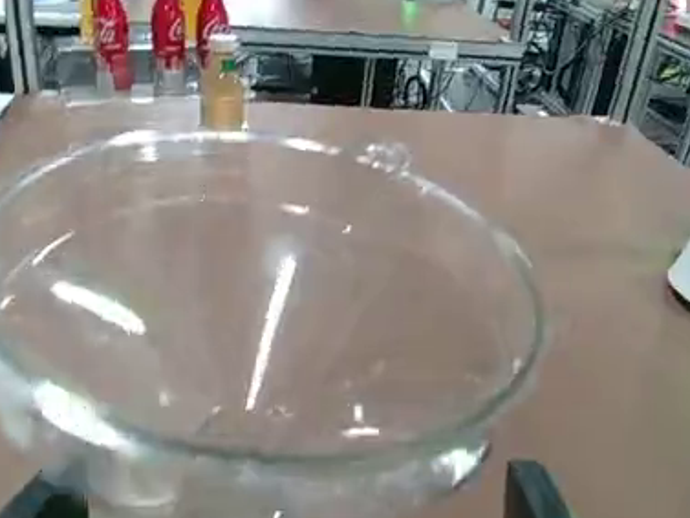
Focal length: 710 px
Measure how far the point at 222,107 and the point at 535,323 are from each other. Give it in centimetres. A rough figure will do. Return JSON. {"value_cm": 100}
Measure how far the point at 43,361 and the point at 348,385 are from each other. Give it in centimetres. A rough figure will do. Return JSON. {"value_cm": 7}
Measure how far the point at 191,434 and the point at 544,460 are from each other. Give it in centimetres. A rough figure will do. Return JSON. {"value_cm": 52}
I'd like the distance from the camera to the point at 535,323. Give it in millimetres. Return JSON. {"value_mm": 136}
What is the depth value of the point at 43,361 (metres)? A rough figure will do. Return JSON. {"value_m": 0.14}
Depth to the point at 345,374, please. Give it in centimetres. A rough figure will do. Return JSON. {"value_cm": 17}
